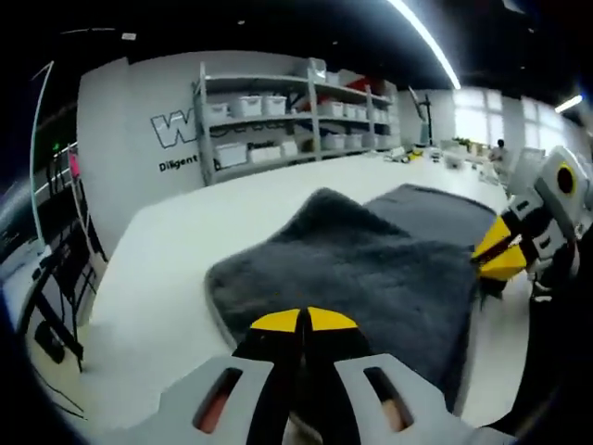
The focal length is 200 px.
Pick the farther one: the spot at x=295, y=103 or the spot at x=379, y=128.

the spot at x=379, y=128

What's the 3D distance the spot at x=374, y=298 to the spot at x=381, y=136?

about 444 cm

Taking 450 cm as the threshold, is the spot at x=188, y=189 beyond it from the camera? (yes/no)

no

